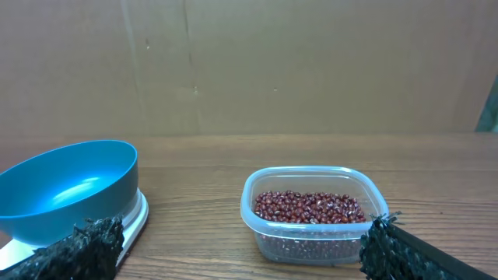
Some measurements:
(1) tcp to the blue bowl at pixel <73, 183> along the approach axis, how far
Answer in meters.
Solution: Looks like 0.240 meters.
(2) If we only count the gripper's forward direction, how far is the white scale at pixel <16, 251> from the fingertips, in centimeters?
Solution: 14.6 centimeters or so.
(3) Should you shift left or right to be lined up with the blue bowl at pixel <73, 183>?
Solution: The blue bowl at pixel <73, 183>? left.
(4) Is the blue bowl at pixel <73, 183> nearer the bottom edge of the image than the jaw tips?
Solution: No.
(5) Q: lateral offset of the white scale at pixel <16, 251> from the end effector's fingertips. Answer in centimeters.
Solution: Approximately 27.9 centimeters to the left.
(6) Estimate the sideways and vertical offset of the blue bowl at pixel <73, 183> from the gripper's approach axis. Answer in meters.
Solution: Move the gripper 0.262 meters to the left and 0.146 meters down.
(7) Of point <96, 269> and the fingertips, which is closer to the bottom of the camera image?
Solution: Point <96, 269> is nearer the bottom of the camera image than the fingertips.
